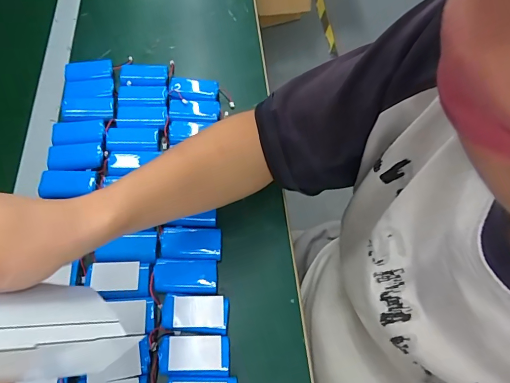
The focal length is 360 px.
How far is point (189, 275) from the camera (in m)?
0.384
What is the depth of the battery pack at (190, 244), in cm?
41.4
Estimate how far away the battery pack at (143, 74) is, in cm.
52.1
